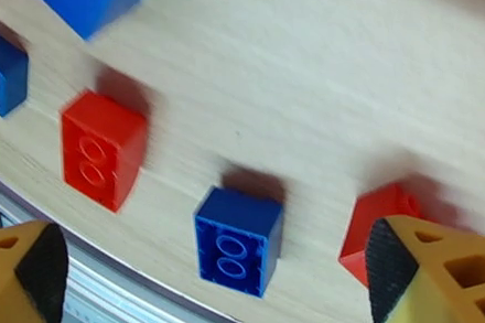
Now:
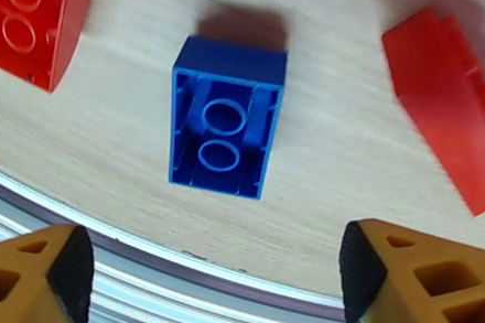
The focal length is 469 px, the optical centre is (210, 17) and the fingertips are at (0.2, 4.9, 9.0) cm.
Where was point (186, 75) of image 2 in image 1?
[202, 220]
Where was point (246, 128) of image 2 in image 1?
[247, 256]
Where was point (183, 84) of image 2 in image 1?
[201, 224]
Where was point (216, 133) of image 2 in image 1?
[228, 255]
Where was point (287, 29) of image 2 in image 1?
[285, 188]
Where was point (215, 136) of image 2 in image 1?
[227, 256]
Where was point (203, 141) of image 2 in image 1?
[220, 257]
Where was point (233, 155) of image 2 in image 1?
[241, 269]
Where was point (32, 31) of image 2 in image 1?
[100, 174]
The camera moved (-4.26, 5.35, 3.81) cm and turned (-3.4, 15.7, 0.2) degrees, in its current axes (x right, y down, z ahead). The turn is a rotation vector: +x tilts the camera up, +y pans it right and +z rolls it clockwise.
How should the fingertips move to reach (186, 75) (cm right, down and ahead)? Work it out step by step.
Same point in image 1: (202, 220)
Lens distortion: too large to triangulate
Estimated depth ~ 13.3 cm
Right of the camera = (x - centre x) * depth / focal length = (186 - 210) * 13.3 / 469 = -0.7 cm
Down from the camera = (y - centre y) * depth / focal length = (75 - 17) * 13.3 / 469 = 1.6 cm
From the fingertips = (right, down, depth) - fingertips = (-0.7, 1.6, 13.3) - (0.2, 4.9, 9.0) = (-0.9, -3.3, 4.3) cm
Is that point where the fingertips would close? no
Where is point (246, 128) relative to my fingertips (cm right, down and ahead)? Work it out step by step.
Same point in image 1: (247, 256)
Lens distortion: small
With the camera's turn undone = (247, 256) rotated by (3.4, -15.7, -0.2) degrees = (119, 225)
Parallax in x = 119 - 246 = -127 px
Pixels from centre = 119 - 210 = -91 px
Depth = (focal length * move right - pixels from centre * move ahead) / parallax = (469 * (-4.26) - (-91) * 3.81) / (-127) = (-1997.94 - (-346.71)) / (-127) = -1651.23 / (-127) = 13.0 cm
Right of the camera = (x - centre x) * depth / focal length = (246 - 210) * 13.0 / 469 = 1.0 cm
Down from the camera = (y - centre y) * depth / focal length = (128 - 17) * 13.0 / 469 = 3.1 cm
From the fingertips = (right, down, depth) - fingertips = (1.0, 3.1, 13.0) - (0.2, 4.9, 9.0) = (0.8, -1.8, 4.0) cm
Is that point where the fingertips would close? no
